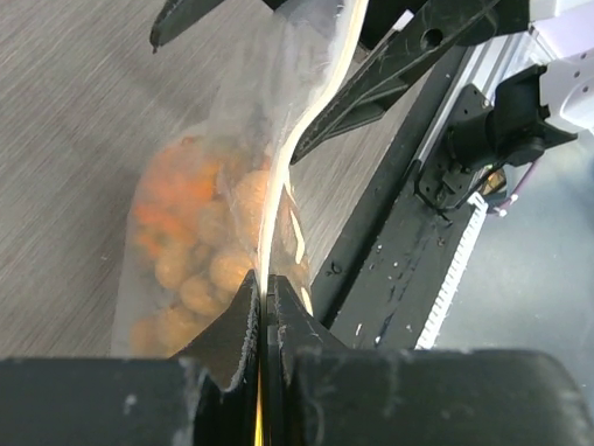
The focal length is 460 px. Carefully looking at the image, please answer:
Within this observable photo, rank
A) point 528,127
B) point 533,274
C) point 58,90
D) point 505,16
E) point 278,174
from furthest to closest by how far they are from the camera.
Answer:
point 533,274
point 528,127
point 58,90
point 505,16
point 278,174

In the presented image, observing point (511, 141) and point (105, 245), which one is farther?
point (511, 141)

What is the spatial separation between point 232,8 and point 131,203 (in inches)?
9.23

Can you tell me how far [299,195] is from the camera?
0.475 m

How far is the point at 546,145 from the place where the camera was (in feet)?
1.593

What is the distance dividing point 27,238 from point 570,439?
38.6cm

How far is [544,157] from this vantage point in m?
0.703

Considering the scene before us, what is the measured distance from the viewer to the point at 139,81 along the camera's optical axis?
40.8cm

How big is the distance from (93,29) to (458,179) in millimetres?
438

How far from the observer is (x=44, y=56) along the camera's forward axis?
0.370 m

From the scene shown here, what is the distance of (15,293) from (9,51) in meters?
0.194

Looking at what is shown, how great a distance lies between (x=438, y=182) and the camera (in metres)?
0.566

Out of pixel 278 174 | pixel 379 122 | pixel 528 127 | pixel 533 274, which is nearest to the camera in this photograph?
pixel 278 174

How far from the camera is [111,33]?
402 mm

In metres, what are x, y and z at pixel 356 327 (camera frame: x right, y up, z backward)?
(0.062, -0.109, -0.482)

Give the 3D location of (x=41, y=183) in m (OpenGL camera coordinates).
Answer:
(-0.204, 0.031, -0.354)

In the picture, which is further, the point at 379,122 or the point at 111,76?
the point at 379,122

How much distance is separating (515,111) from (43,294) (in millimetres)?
478

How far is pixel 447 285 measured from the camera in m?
0.556

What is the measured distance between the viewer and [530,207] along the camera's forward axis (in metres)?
0.668

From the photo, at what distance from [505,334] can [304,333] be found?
58.1 cm

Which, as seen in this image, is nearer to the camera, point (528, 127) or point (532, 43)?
point (528, 127)

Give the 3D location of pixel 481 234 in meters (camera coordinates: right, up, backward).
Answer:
(0.239, -0.014, -0.605)
